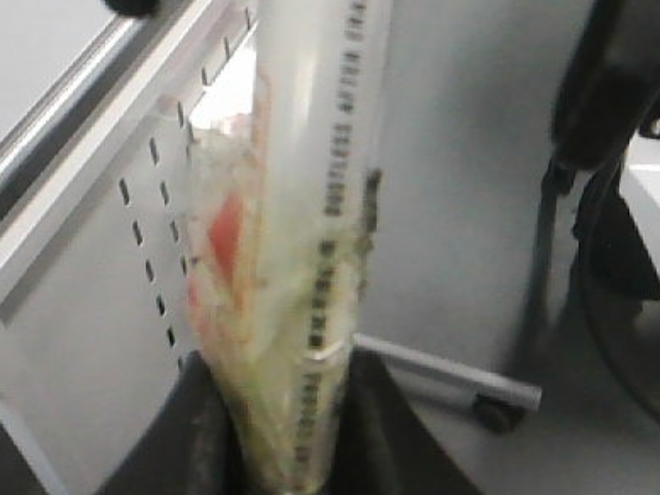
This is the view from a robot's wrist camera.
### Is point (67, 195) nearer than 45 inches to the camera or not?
yes

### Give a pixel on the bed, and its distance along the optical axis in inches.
This image doesn't seem to have a bed in it.

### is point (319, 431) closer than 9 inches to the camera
yes

